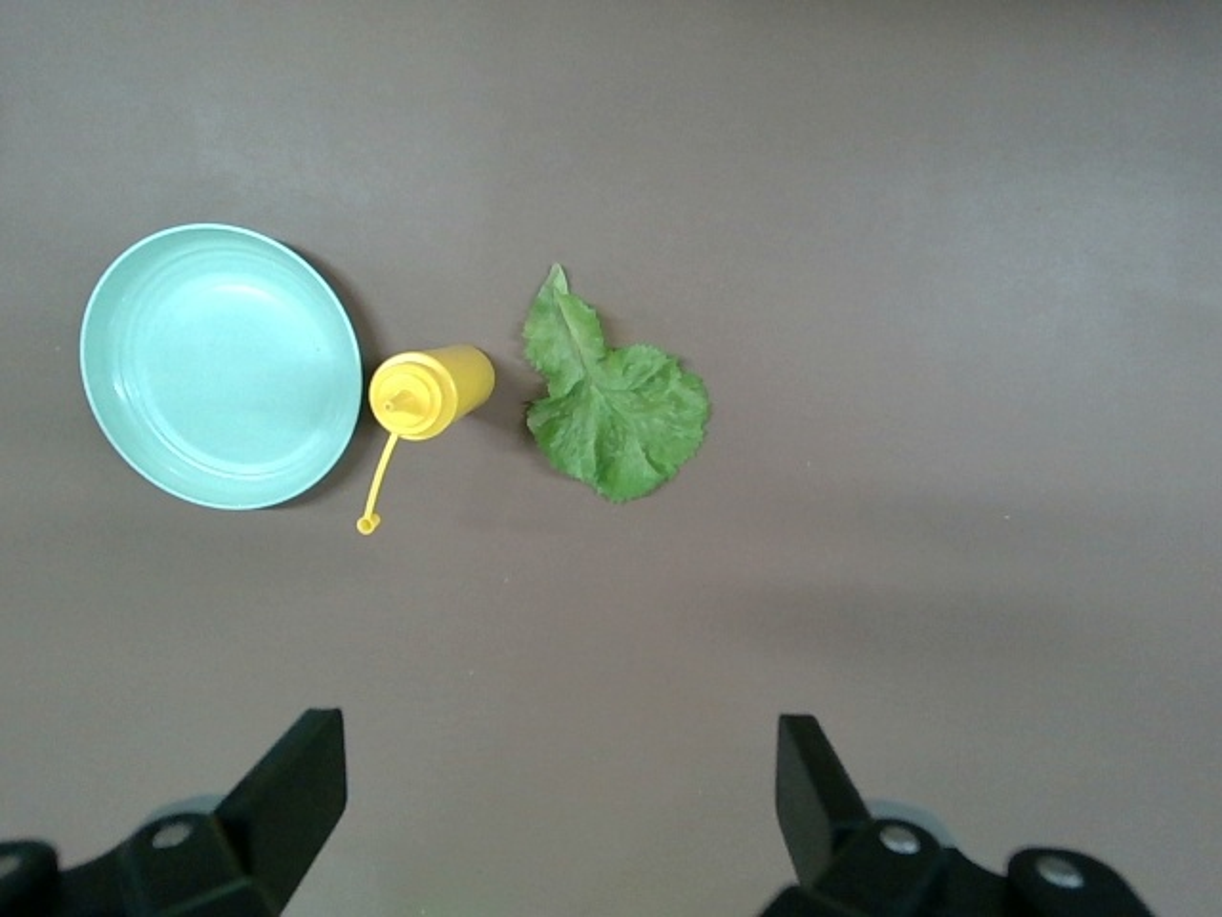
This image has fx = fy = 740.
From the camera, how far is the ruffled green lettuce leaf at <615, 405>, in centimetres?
52.8 cm.
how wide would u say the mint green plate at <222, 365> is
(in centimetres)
20.1 cm.
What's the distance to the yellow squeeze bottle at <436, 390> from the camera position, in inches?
15.4 in.
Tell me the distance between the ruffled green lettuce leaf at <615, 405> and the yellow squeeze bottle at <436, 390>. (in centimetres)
16.7 cm.
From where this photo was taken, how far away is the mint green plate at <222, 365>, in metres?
0.531 m.
